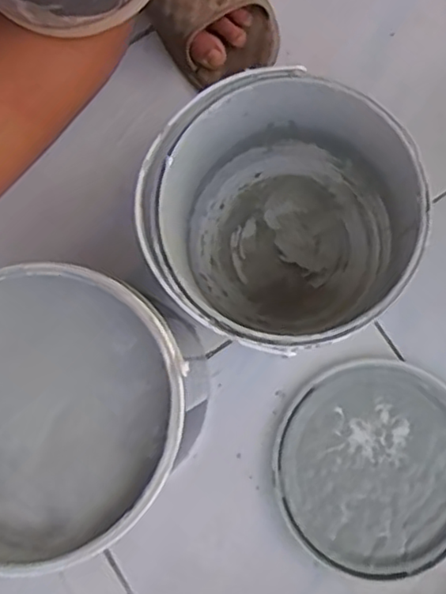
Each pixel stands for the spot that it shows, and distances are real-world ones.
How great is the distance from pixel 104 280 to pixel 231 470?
237 millimetres

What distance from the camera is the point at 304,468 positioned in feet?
1.809

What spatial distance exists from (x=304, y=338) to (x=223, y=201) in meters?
0.228

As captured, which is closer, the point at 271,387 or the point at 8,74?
the point at 8,74

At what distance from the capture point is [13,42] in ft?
0.951

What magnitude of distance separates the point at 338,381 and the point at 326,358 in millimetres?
23

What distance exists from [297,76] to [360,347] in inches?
10.24

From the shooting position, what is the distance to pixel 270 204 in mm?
573

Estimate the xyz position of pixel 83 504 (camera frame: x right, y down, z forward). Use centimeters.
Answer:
(-8.3, 12.4, 41.6)

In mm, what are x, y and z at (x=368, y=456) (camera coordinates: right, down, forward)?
(128, 135, 549)

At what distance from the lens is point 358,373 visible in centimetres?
55.6

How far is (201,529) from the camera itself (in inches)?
21.95

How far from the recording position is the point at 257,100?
1.407 feet

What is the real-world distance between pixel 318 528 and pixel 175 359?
23.8 cm

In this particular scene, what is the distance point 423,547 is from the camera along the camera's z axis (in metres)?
0.539

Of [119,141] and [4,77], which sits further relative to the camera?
[119,141]

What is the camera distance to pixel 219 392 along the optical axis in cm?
57.0

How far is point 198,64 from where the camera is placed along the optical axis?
0.581m

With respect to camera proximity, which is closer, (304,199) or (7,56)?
(7,56)

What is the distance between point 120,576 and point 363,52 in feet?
1.694

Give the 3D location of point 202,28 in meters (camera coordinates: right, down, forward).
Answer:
(-0.019, -0.251, 0.559)
